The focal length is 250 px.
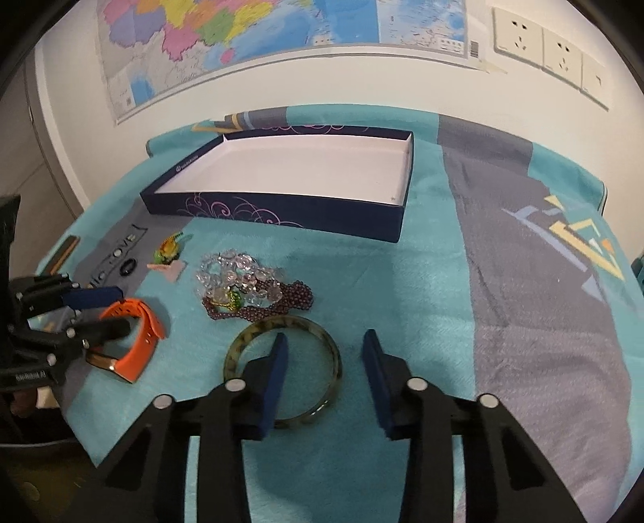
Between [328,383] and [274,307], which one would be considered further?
[274,307]

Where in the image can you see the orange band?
(136,334)

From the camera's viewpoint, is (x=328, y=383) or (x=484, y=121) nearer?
(x=328, y=383)

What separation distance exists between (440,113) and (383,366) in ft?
1.294

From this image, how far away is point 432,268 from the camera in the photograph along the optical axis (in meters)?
0.154

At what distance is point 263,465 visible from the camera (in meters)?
0.089

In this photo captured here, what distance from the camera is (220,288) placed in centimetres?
15.4

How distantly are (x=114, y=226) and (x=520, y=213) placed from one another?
1.653 feet

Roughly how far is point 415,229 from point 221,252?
15.5 centimetres

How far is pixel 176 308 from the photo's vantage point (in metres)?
0.154

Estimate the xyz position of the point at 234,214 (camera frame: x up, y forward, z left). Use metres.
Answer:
(0.057, 0.207, 0.080)

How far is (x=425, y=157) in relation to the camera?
0.263 meters

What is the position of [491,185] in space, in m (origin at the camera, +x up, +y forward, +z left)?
(0.105, 0.217, -0.191)

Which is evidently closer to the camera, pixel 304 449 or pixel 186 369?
pixel 304 449

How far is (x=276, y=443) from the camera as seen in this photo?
0.096 metres

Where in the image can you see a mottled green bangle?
[281, 323]

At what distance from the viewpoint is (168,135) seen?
1.457 ft

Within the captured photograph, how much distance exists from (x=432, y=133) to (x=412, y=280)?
298 millimetres

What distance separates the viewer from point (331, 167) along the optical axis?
25.9 cm
